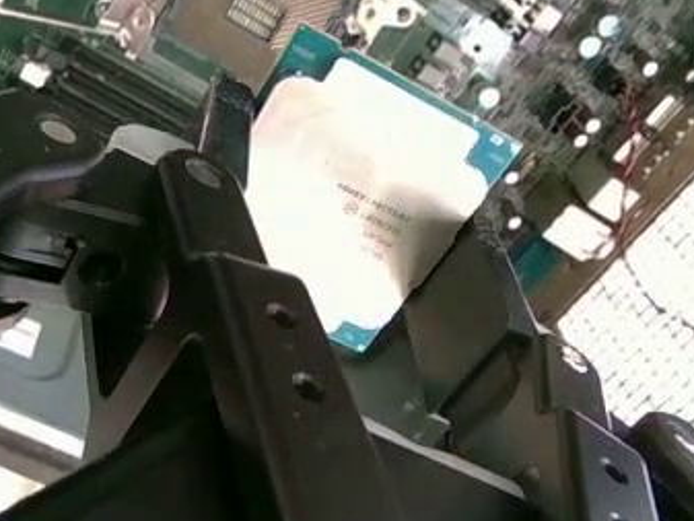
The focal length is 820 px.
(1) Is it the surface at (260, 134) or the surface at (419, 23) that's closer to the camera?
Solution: The surface at (260, 134)
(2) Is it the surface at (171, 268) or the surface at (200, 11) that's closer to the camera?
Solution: The surface at (171, 268)
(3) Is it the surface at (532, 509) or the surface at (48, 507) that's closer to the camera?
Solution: The surface at (48, 507)
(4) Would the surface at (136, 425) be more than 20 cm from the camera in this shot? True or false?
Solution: False
